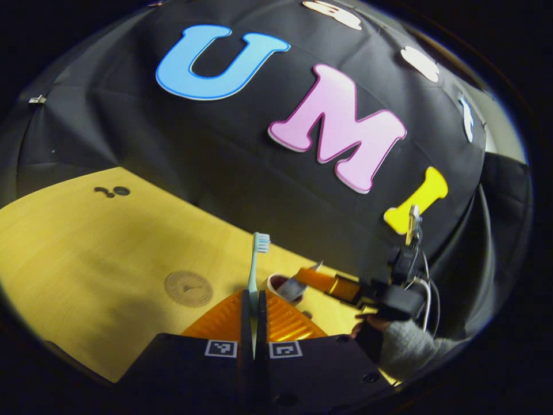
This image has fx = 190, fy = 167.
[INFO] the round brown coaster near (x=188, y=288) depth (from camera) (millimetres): 281
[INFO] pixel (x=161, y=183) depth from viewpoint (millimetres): 503
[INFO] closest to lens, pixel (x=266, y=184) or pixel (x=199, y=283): pixel (x=199, y=283)
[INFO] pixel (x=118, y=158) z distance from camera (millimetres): 433
